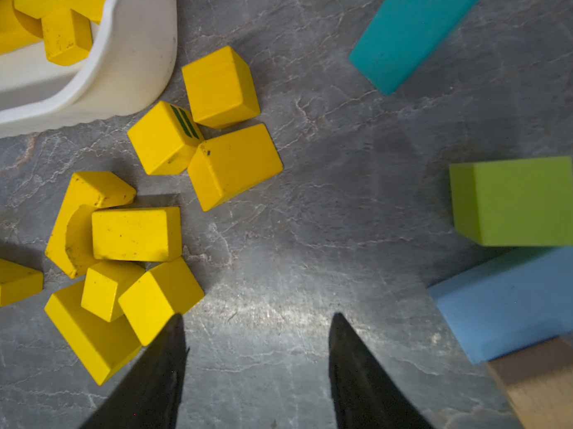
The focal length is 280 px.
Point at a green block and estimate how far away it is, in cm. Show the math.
Pixel: (514, 203)
Edge pixels: (512, 160), (517, 246)
Apparent span = √((517 - 512)² + (246 - 160)²) = 86 px
True span ≈ 3.0 cm
Distance from the camera = focal length × true span / apparent span = 280 × 3.0 / 86 = 9.8 cm
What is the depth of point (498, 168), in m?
0.106
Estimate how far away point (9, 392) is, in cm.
24.0
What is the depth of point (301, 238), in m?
0.159
